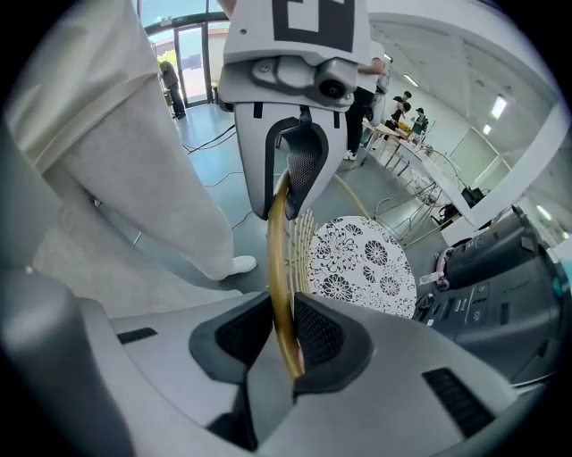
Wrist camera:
Distance of pixel (332, 290) from camera < 0.5 metres? Reply YES or NO.
YES

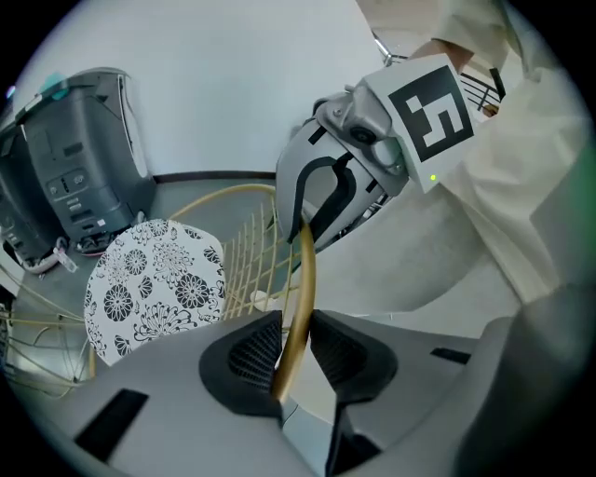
Distance of pixel (207, 233) from camera < 0.23 metres? Reply YES or NO.
NO

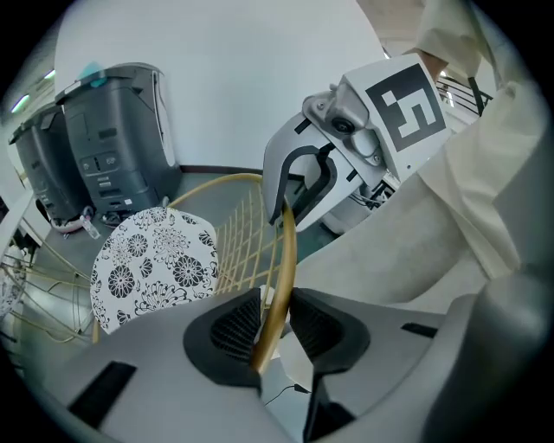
Distance of pixel (173, 254) from camera < 0.2 metres? Reply YES or NO.
NO

